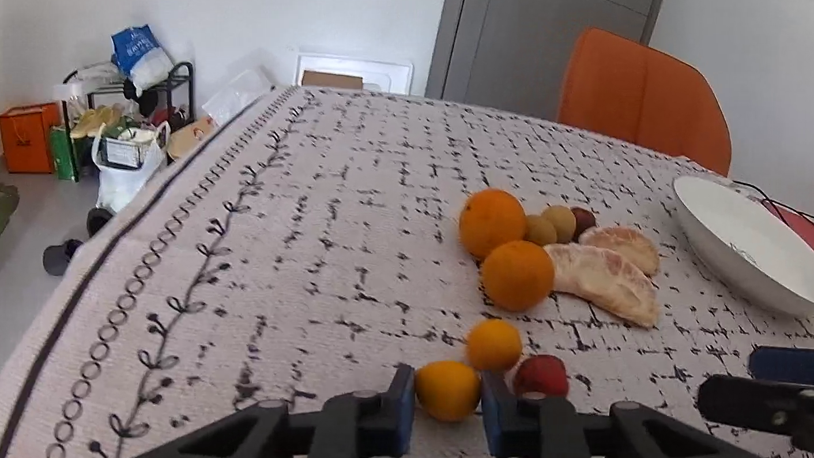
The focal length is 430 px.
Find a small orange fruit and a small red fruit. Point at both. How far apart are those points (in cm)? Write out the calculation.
Small orange fruit: at (494, 344), depth ≈ 18.2 cm
Small red fruit: at (539, 372), depth ≈ 17.2 cm
Difference in the image plane ≈ 2.1 cm
Depth difference = 18.2 - 17.2 = 1.0 cm
Straight-line distance = sqrt(difference in the image plane^2 + depth difference^2) = sqrt(2.1^2 + 1.0^2) = 2.3 cm
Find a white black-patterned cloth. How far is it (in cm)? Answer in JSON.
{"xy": [296, 258], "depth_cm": 22.1}
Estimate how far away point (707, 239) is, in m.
0.293
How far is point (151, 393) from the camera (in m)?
0.138
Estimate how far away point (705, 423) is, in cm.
18.6
